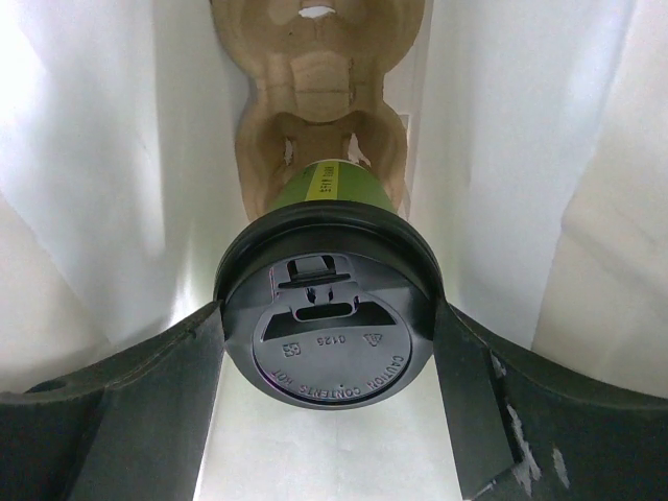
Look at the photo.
Compute the norm of the vector from the point at (252, 276) to the cup near (339, 188).
A. 24.3 cm
B. 11.2 cm
C. 5.2 cm
=> C.
From the camera's point of view, is the cup near (339, 188) more than 40 cm away?
A. No
B. Yes
=> A.
Is it more than 8 cm from the camera to the point at (252, 276)?
A. Yes
B. No
=> A.
Next, the distance between the sharp takeout coffee near (329, 334) and the point at (359, 258).
A. 1.6 cm
B. 3.1 cm
=> B.
Estimate depth: the sharp takeout coffee near (329, 334).
A. 14.2 cm
B. 6.9 cm
=> A.
From where this photo was taken, how far away is the point at (70, 389)?
A. 3.3 cm
B. 6.9 cm
=> B.
Can you tell how far the point at (282, 283) is from the camera?
A. 28.7 cm
B. 13.2 cm
C. 62.7 cm
=> B.
